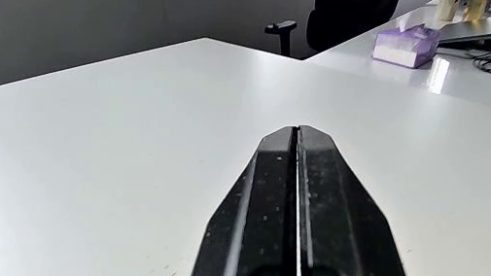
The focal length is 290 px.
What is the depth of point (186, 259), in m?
0.202
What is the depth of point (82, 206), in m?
0.237
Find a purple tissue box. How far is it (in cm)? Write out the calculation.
Location: (409, 48)
Edge pixels: (377, 37), (435, 51)
Size in the image = √((435 - 377)² + (51 - 37)²) = 60 px
Real size ≈ 12.4 cm
Distance from the camera = focal length · real size / size in the image = 290 · 12.4 / 60 = 59.9 cm
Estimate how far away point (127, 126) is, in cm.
34.7
